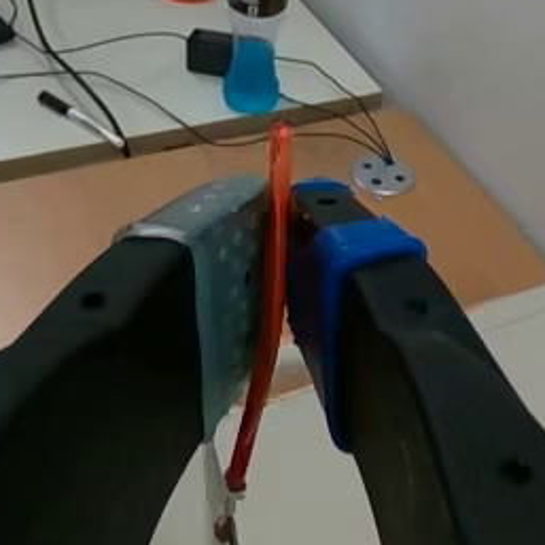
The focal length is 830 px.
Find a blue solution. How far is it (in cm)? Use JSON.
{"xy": [251, 79], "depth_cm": 99.5}
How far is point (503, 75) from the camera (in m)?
0.886
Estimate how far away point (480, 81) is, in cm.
92.6
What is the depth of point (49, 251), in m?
0.800
